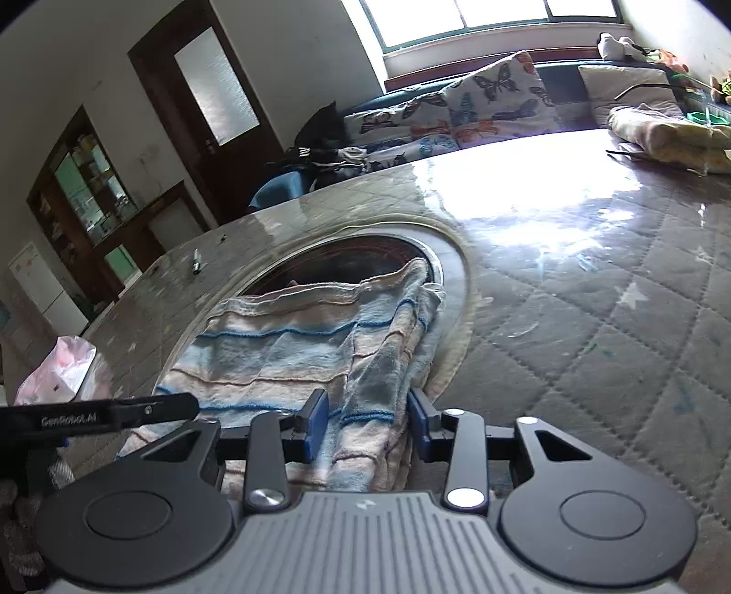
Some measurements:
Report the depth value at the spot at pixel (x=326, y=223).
I'd estimate 42.3 cm.
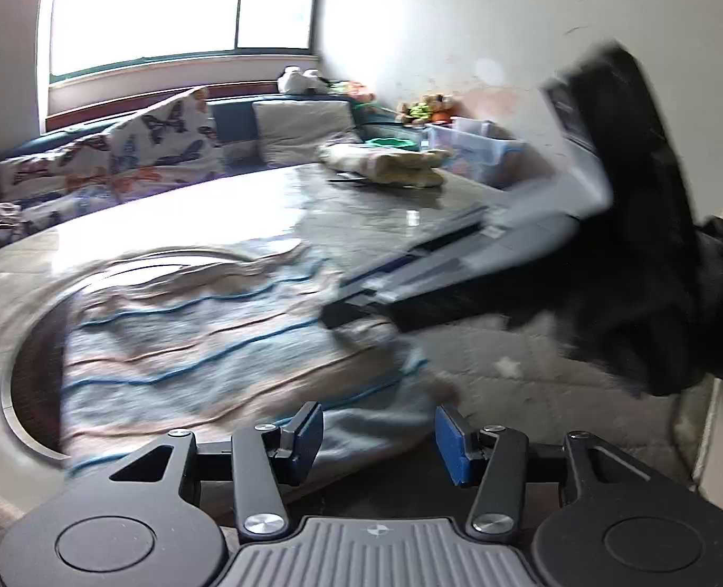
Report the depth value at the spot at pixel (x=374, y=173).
I'd estimate 57.2 cm.
